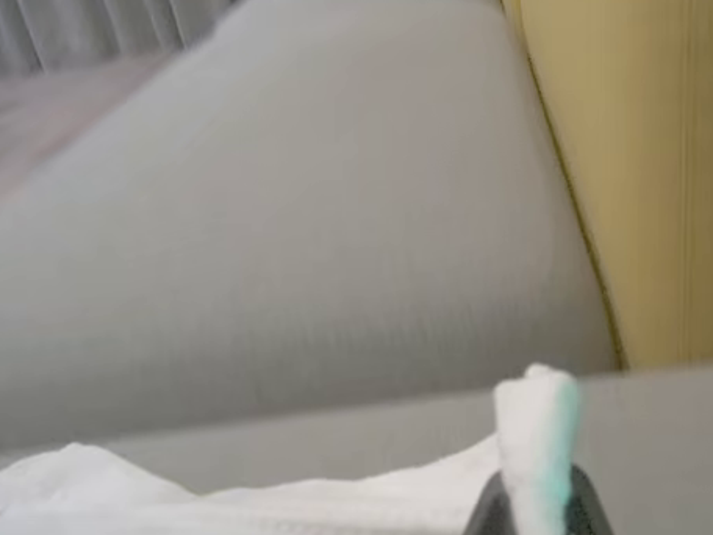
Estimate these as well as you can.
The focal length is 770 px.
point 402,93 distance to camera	34 inches.
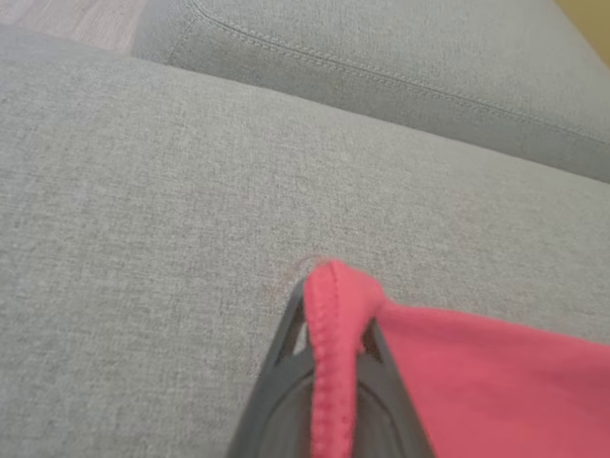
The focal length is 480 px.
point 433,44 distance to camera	18 inches.
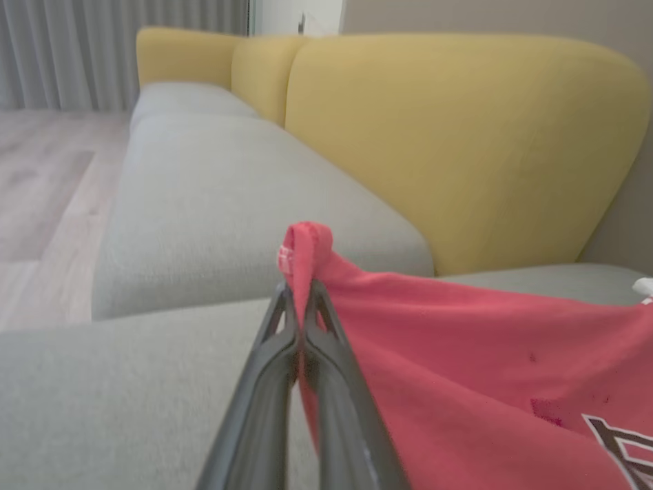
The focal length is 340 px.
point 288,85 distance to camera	57 inches.
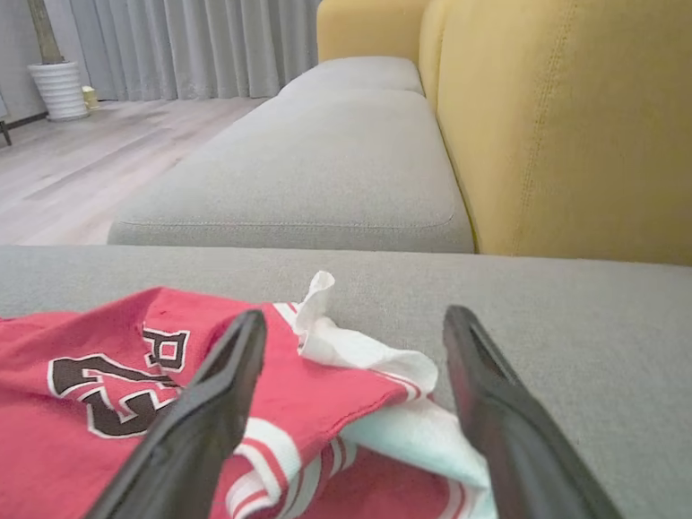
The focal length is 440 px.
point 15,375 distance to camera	10 inches.
